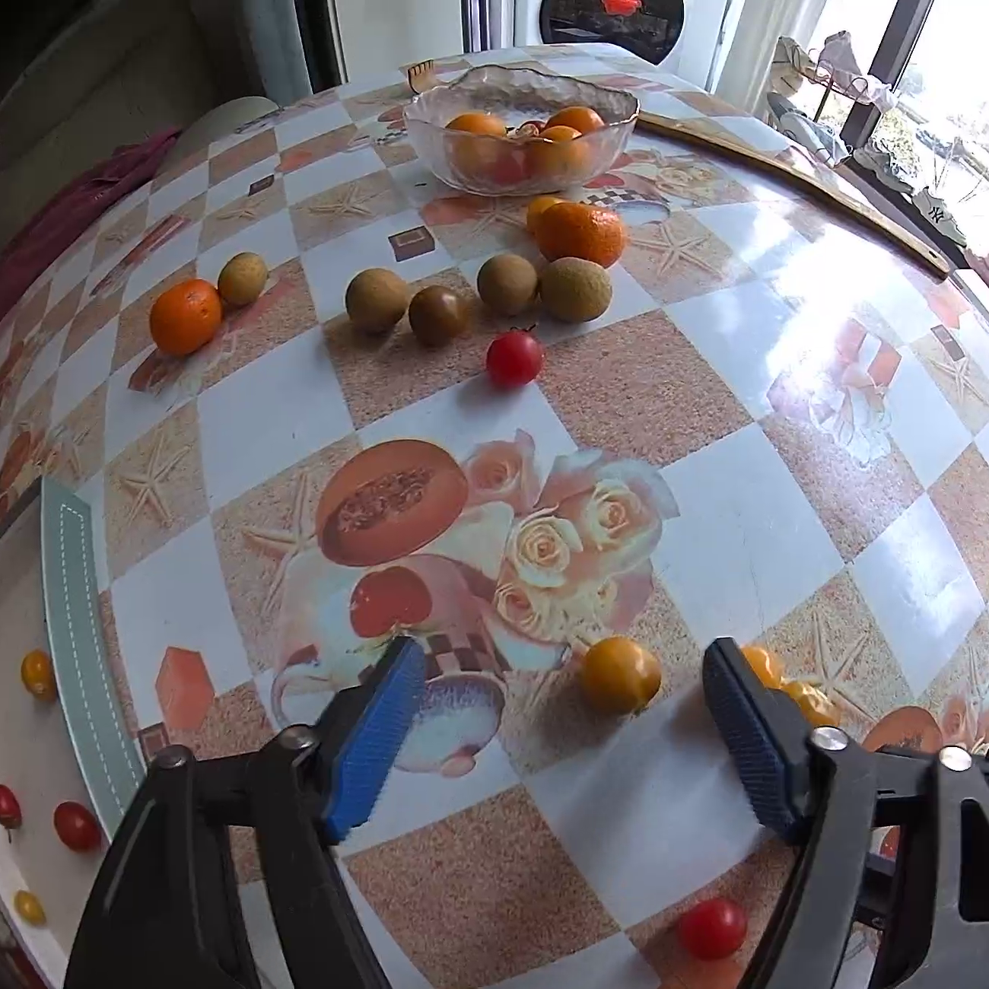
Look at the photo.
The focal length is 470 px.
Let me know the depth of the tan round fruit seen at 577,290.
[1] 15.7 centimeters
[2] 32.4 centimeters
1
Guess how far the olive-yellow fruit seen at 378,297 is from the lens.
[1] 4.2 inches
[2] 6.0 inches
2
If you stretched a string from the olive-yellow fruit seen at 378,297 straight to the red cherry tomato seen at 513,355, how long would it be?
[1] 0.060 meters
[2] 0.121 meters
1
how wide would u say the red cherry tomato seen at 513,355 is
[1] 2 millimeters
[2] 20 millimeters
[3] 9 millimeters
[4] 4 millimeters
2
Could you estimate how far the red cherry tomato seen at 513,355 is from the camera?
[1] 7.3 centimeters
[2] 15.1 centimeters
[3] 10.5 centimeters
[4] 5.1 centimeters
2
